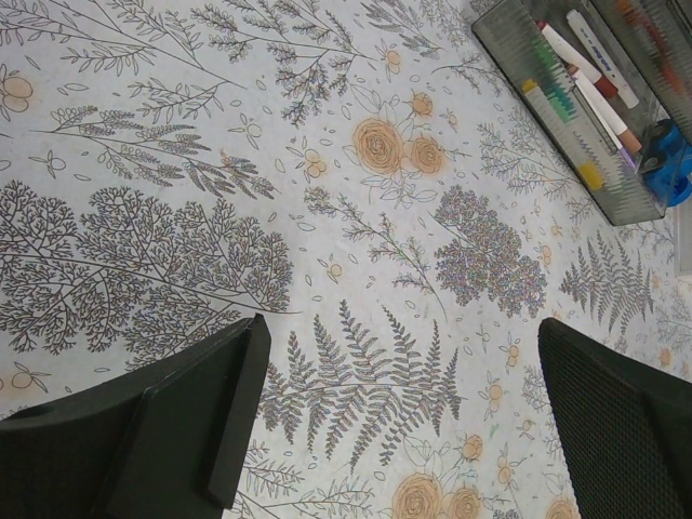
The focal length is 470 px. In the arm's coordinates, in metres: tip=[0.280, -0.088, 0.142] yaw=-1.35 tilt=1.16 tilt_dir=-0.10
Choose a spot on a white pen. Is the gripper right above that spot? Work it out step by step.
White pen: at (582, 29)
Spot straight below the gripper: (264, 334)
Gap right in the picture ≈ 0.269 m
Gap up in the picture ≈ 0.285 m
Picture right, in the arm's axes = (cos(yaw), sin(yaw)) = (cos(-1.35), sin(-1.35)) = (0.219, -0.976)
Picture up, in the arm's axes = (-sin(yaw), cos(yaw)) = (0.976, 0.219)
Move = gap right * picture right + gap up * picture up = 0.269 * (0.219, -0.976) + 0.285 * (0.976, 0.219) = (0.337, -0.200) m
Goal = tip + move = (0.280, -0.088) + (0.337, -0.200) = (0.617, -0.288) m
Distance to move = sqrt(0.337^2 + (-0.200)^2) = 0.392 m
Lined up (within 0.02 m)? 0.392 >= 0.02, so no
